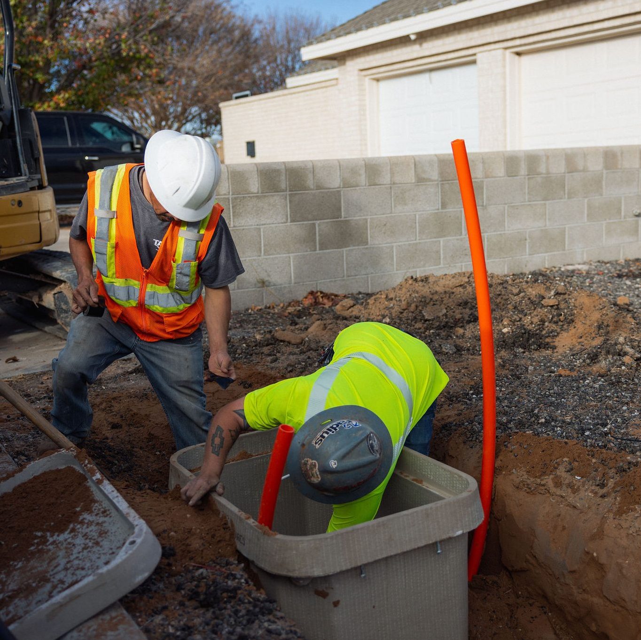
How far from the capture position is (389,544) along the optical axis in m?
2.53

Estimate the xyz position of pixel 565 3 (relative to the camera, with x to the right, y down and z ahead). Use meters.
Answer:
(3.48, -4.50, 10.49)

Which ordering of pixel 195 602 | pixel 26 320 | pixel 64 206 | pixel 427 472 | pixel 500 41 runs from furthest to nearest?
1. pixel 64 206
2. pixel 500 41
3. pixel 26 320
4. pixel 427 472
5. pixel 195 602

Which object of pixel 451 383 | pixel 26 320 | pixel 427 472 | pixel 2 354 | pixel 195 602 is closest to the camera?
pixel 195 602

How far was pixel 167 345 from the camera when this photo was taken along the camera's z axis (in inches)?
145

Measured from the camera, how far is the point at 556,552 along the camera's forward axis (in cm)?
336

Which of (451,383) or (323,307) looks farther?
(323,307)

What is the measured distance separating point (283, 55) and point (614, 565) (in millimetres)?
34835

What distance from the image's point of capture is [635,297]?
707 cm

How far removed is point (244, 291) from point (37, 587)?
16.2 ft

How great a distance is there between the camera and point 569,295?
6.79 m

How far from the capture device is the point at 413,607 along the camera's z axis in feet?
8.86

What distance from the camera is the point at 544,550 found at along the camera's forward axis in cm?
340

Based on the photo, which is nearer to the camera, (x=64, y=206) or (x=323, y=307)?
(x=323, y=307)

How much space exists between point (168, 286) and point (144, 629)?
173cm

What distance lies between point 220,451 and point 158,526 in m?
0.36

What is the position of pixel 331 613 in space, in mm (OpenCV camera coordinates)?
(38, 998, 2512)

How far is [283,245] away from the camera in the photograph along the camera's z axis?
7.20 meters

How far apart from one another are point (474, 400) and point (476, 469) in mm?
761

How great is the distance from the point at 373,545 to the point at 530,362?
10.1 ft

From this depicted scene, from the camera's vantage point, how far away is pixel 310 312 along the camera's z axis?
6949 mm

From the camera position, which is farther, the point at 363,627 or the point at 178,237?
the point at 178,237

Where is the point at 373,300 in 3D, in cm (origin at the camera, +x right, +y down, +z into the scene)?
(51, -18, 701)
